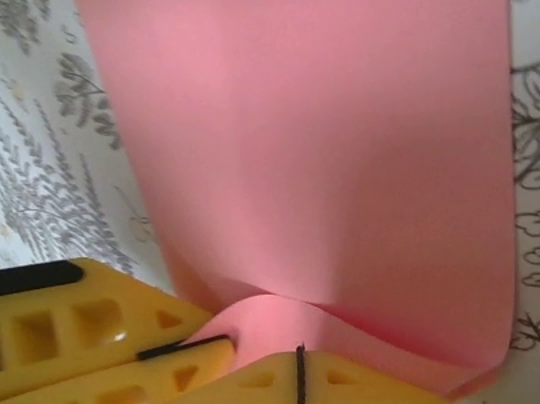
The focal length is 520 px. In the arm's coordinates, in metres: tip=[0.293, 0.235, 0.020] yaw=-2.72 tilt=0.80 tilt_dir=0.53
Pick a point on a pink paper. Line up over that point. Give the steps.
Pink paper: pixel (295, 18)
Going straight down, the gripper lands at: (329, 353)
Error right in the image ≈ -0.009 m
Error up in the image ≈ 0.061 m
Image right, in the arm's axes = (cos(yaw), sin(yaw)) = (cos(-2.72), sin(-2.72)) = (-0.912, -0.409)
Image up, in the arm's axes = (-sin(yaw), cos(yaw)) = (0.409, -0.912)
Move = error right * image right + error up * image up = -0.009 * (-0.912, -0.409) + 0.061 * (0.409, -0.912) = (0.033, -0.052) m
Target = tip + move = (0.293, 0.235) + (0.033, -0.052) = (0.326, 0.183) m
Distance to move = sqrt(0.033^2 + (-0.052)^2) = 0.062 m
Lined up before the move (within 0.02 m)? 0.062 >= 0.02, so no
